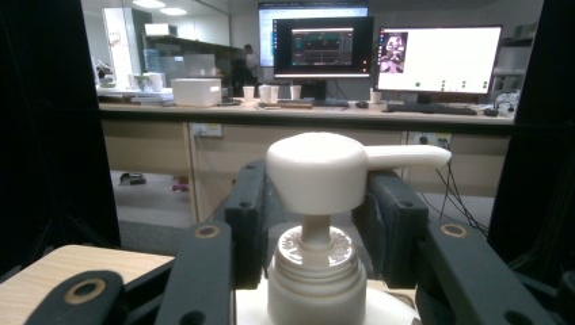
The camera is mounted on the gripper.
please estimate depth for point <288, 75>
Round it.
roughly 6 feet
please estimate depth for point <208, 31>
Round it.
roughly 14 feet
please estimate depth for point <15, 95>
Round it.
roughly 4 feet
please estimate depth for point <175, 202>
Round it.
roughly 7 feet
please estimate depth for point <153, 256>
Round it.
roughly 2 feet
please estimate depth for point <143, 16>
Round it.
roughly 14 feet
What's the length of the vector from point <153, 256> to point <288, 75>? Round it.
roughly 5 feet
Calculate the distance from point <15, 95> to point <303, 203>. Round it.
roughly 5 feet
